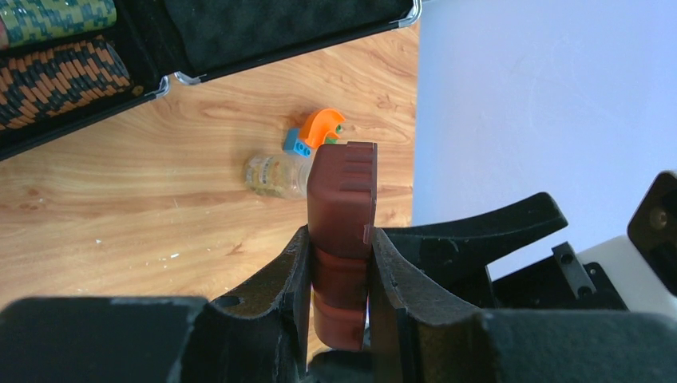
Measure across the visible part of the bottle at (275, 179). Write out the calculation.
True size ≈ 4.7 cm
Opposite edges: (273, 196), (279, 154)
Apparent size = √((279 - 273)² + (196 - 154)²) = 42 px
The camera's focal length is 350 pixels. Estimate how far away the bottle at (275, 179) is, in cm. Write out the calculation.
Depth = focal length · true size / apparent size = 350 · 4.7 / 42 = 39.2 cm
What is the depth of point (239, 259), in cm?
40.9
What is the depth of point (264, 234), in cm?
43.8
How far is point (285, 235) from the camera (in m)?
0.47
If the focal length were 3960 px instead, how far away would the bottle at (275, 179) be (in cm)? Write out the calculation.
Depth = focal length · true size / apparent size = 3960 · 4.7 / 42 = 443.1 cm
